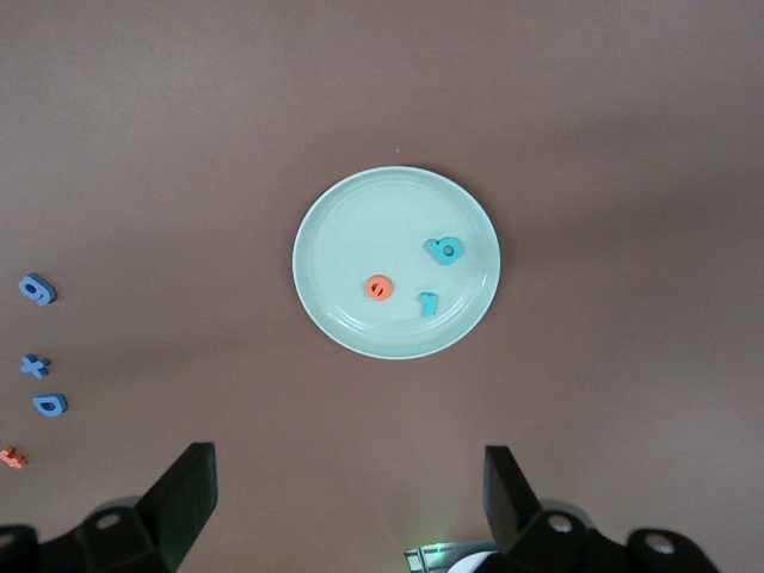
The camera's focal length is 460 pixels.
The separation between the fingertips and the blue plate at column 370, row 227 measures 12.2 inches.
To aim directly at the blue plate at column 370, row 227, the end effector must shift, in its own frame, up.
